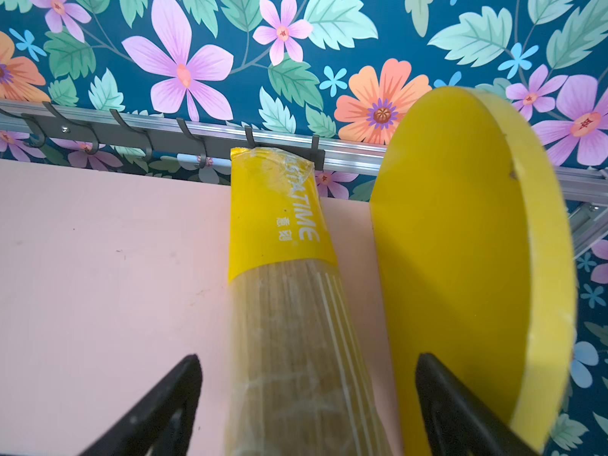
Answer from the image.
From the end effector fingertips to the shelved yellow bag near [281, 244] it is 9 centimeters.
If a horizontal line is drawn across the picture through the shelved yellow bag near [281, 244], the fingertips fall below it.
